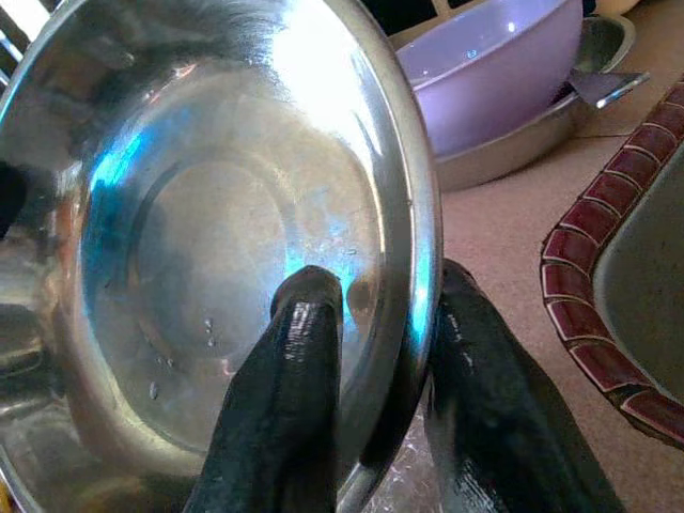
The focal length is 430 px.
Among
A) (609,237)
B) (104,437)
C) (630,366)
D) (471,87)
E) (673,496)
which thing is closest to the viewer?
(673,496)

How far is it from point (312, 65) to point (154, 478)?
13.5 centimetres

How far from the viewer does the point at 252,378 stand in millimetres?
63

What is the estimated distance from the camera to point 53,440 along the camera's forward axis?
0.144 metres

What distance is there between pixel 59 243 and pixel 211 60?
9.4 centimetres

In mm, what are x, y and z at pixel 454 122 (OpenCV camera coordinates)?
(59, -66, 222)

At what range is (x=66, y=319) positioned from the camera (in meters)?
0.164

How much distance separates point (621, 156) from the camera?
0.195 metres

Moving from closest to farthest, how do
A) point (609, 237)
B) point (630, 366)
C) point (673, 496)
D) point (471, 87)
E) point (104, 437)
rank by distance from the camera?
point (673, 496) → point (630, 366) → point (104, 437) → point (609, 237) → point (471, 87)

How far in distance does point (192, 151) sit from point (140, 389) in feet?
0.281

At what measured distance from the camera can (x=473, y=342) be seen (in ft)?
0.212

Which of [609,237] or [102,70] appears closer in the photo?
[102,70]

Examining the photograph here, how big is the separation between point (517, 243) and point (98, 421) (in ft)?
0.579

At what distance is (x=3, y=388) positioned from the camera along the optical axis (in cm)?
14.8

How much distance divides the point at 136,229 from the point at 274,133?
0.072 meters

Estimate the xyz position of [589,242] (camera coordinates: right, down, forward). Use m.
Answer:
(0.101, -0.003, 0.173)

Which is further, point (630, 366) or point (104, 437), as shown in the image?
point (104, 437)

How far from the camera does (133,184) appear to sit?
16.2 cm

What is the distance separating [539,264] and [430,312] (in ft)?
0.379

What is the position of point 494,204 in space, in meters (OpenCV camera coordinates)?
(0.078, -0.023, 0.218)

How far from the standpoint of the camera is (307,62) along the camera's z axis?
0.112 metres

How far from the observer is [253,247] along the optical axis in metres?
0.132
